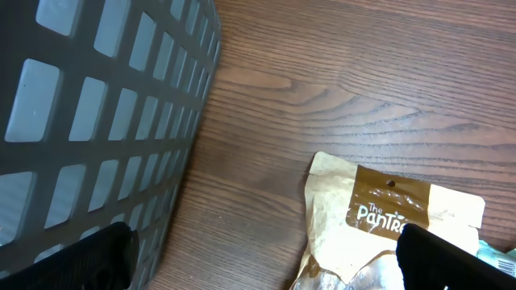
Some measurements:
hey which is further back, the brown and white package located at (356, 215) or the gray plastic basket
the brown and white package
